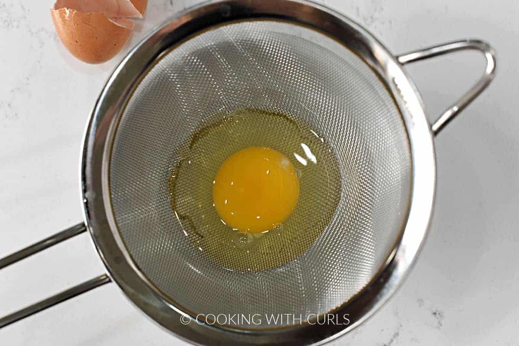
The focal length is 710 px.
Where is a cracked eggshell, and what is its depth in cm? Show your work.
Position in the image: (91, 33)
Edge pixels: (54, 25), (125, 42)
Size in pixels = √((125 - 54)² + (42 - 25)²) = 73 px
True size ≈ 3.6 cm
Distance = focal length · true size / size in pixels = 710 · 3.6 / 73 = 35.0 cm
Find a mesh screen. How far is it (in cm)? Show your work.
Position in the image: (277, 88)
Edge pixels: (113, 144), (408, 186)
Size in pixels = √((408 - 113)² + (186 - 144)²) = 298 px
True size ≈ 15.5 cm
Distance = focal length · true size / size in pixels = 710 · 15.5 / 298 = 36.9 cm
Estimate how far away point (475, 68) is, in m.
0.38
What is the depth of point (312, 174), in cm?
39.1
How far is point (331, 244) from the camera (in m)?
0.38
